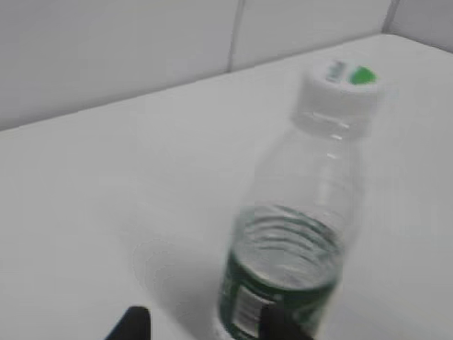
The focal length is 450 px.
Answer left or right: which side of the cap seen at <342, 92> is the hand on in the photo?
Left.
Along the image's horizontal axis, which side of the jaws does the bottle seen at <292, 249> fall on?
Right.
The cap seen at <342, 92> stays where it is. Does the bottle seen at <292, 249> need to move up or down in the image to get there?
Up.
